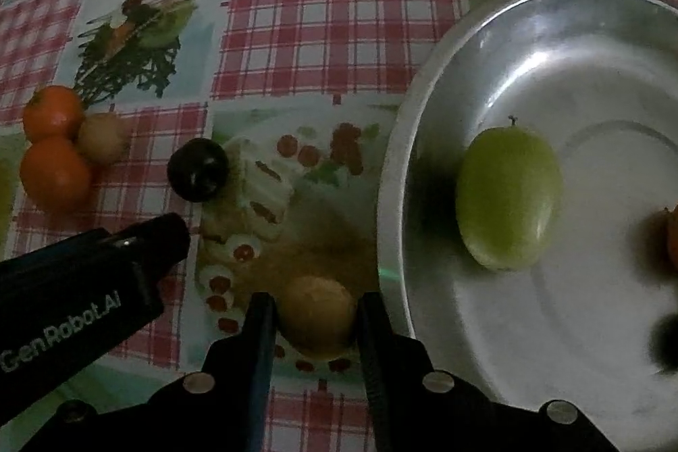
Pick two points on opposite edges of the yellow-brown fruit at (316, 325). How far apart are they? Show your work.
Actual size: about 2.3 cm
Opposite edges: (316, 275), (316, 354)
Size in pixels = 354 - 275 = 79 px
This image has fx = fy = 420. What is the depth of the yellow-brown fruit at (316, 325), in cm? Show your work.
Distance from the camera = focal length * actual size / size in pixels = 420 * 2.3 / 79 = 12.2 cm
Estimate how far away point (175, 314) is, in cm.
16.9
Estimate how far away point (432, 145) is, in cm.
14.5
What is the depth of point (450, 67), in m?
0.142
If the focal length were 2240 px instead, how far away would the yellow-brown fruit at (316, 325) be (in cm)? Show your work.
Distance from the camera = focal length * actual size / size in pixels = 2240 * 2.3 / 79 = 65.2 cm
